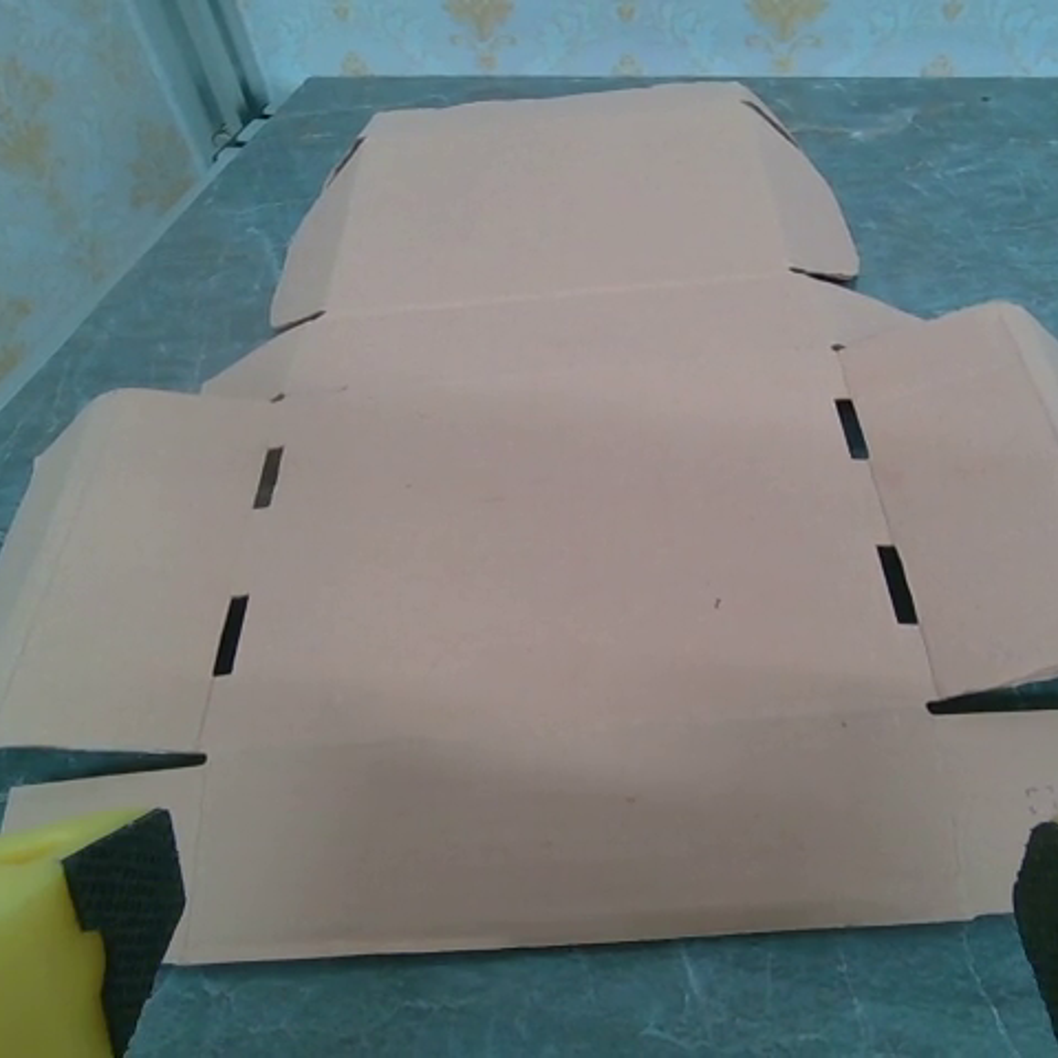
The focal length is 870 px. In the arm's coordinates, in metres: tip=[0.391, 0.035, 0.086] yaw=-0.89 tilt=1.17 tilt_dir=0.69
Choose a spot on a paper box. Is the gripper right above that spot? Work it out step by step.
Paper box: at (563, 574)
Going straight down, the gripper lands at: (628, 1018)
Offset right in the picture ≈ -0.012 m
Offset up in the picture ≈ 0.086 m
Picture right, in the arm's axes = (cos(yaw), sin(yaw)) = (cos(-0.89), sin(-0.89)) = (0.629, -0.777)
Picture up, in the arm's axes = (-sin(yaw), cos(yaw)) = (0.777, 0.629)
Move = offset right · picture right + offset up · picture up = -0.012 · (0.629, -0.777) + 0.086 · (0.777, 0.629) = (0.059, 0.063) m
Goal = tip + move = (0.391, 0.035) + (0.059, 0.063) = (0.450, 0.098) m
Length of the move = √(0.059² + 0.063²) = 0.086 m
Lined up (within 0.02 m)? 0.086 ≥ 0.02, so no
